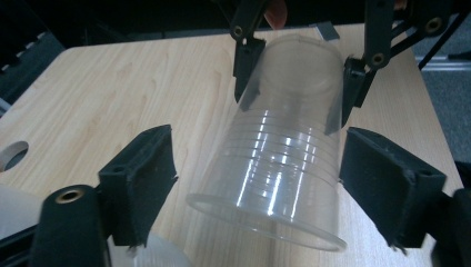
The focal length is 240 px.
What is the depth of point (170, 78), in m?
0.361
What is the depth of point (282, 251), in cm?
19.5
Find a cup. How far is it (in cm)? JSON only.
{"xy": [267, 190], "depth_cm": 8.1}
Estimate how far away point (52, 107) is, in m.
0.379
